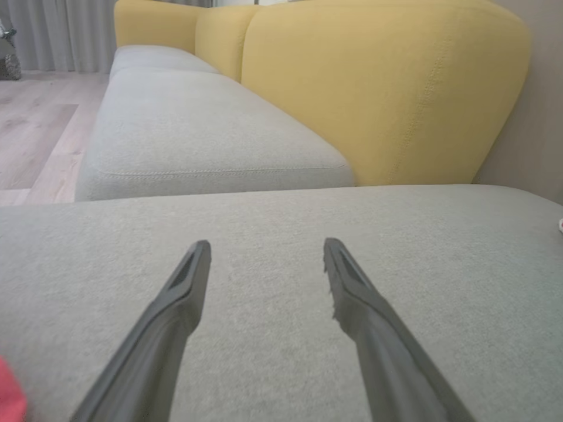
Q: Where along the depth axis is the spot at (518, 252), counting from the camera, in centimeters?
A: 33.2 cm
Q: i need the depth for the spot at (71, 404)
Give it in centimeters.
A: 13.5 cm
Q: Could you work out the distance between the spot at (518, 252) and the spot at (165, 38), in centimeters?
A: 277.2 cm
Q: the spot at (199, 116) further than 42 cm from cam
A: yes
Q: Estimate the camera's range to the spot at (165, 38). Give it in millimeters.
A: 2337 mm
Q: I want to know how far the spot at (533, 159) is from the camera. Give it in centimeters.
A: 67.0 cm
